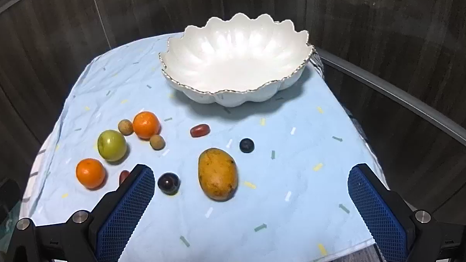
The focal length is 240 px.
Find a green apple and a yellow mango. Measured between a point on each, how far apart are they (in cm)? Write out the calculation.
Green apple: pixel (111, 145), depth ≈ 29.9 cm
Yellow mango: pixel (217, 173), depth ≈ 26.6 cm
Difference across the image ≈ 16.5 cm
Depth difference = 29.9 − 26.6 = 3.3 cm
Total distance = √(difference across the image² + depth difference²) = √(16.5² + 3.3²) = 16.8 cm
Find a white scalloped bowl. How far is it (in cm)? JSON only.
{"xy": [236, 66], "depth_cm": 49.0}
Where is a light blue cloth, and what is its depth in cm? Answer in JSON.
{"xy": [278, 217], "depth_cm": 24.7}
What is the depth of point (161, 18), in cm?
72.4
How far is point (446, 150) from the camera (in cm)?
41.9
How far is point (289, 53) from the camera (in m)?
0.473
